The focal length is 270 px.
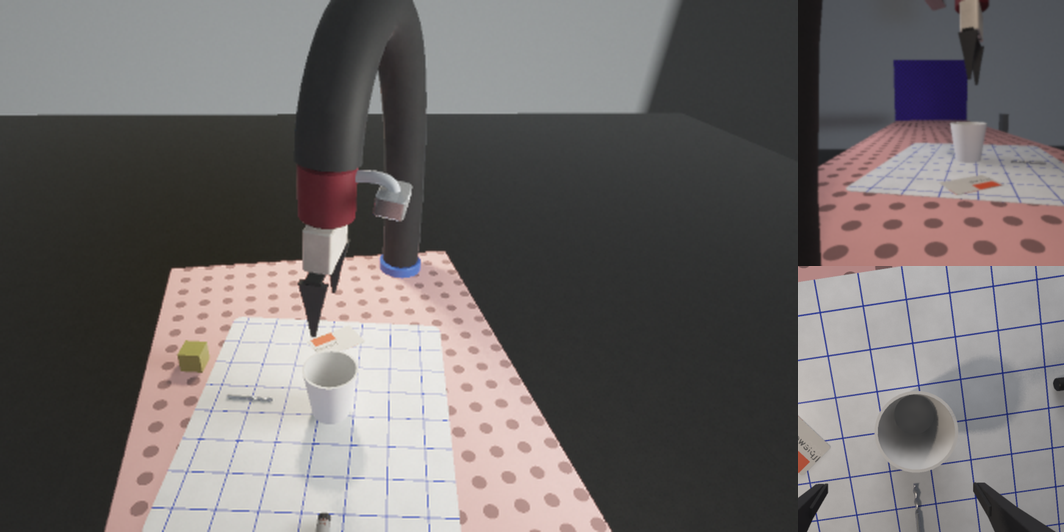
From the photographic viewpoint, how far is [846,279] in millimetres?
307

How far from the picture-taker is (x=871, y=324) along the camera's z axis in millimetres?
318

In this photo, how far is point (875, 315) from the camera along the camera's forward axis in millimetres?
316

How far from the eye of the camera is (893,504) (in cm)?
35.6

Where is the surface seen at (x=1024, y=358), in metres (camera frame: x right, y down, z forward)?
(0.113, -0.050, 0.341)

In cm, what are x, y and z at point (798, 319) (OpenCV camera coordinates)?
(-15.8, -9.5, 30.9)

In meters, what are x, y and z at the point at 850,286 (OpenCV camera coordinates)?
(-0.095, -0.133, 0.309)

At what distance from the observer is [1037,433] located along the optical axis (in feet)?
1.173

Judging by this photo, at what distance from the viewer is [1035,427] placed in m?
0.356

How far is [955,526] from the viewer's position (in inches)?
14.48

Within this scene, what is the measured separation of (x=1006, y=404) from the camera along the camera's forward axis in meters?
0.348

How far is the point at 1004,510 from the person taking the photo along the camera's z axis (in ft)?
0.433
